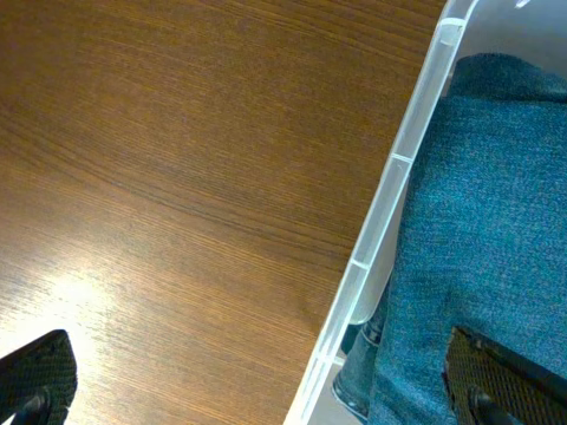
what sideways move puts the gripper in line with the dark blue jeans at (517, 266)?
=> My estimate is 11.7 cm to the right.
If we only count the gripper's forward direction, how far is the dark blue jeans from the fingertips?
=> 7.5 cm in the pointing direction.
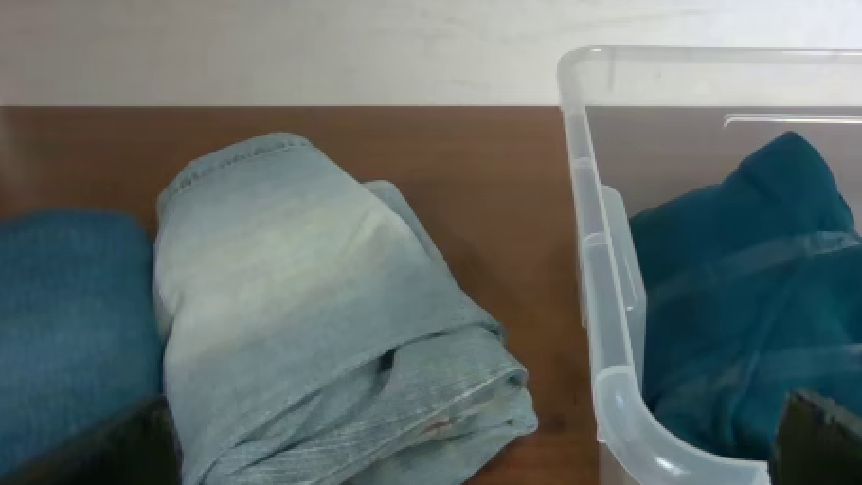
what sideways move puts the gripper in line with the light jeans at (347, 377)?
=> My estimate is 5.6 cm to the left.
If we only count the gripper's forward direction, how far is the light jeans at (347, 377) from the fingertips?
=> 13.1 cm in the pointing direction.
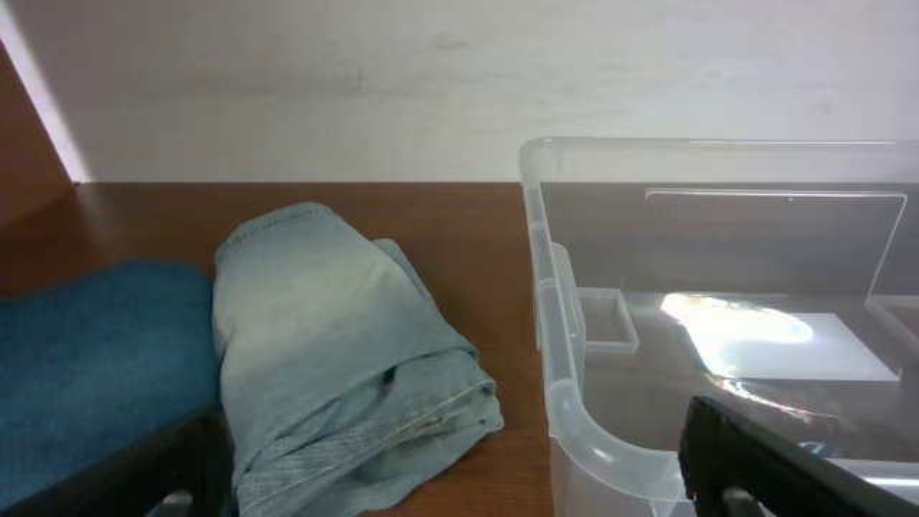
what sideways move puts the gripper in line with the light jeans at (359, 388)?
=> My estimate is 5.6 cm to the left.
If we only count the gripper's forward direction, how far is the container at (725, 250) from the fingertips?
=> 27.3 cm in the pointing direction.
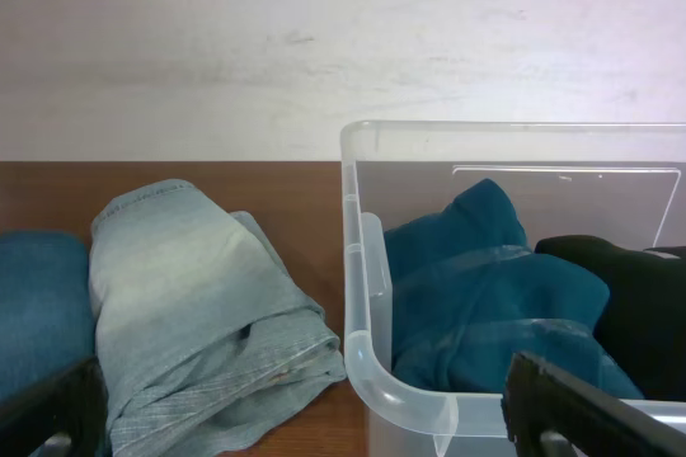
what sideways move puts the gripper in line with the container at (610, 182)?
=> My estimate is 26.3 cm to the right.
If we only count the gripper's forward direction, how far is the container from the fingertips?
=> 26.8 cm in the pointing direction.
